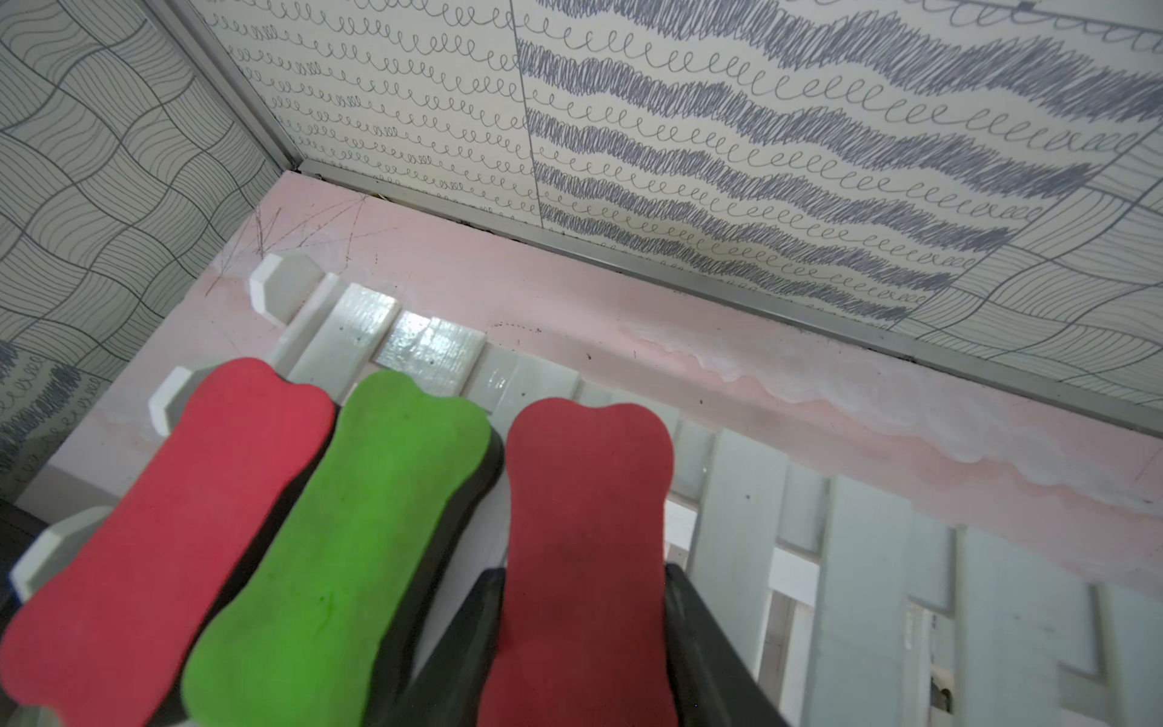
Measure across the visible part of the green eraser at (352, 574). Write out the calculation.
True size ≈ 3.5 cm
Opposite edges: (280, 529), (422, 618)
Size in the image = √((422 − 280)² + (618 − 529)²) = 168 px
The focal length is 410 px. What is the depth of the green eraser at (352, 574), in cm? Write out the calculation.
Depth = focal length × true size ÷ size in the image = 410 × 3.5 ÷ 168 = 8.5 cm
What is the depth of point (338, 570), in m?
0.083
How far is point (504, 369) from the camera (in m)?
0.125
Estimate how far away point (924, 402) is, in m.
0.400
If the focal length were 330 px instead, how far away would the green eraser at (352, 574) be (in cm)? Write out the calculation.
Depth = focal length × true size ÷ size in the image = 330 × 3.5 ÷ 168 = 6.9 cm
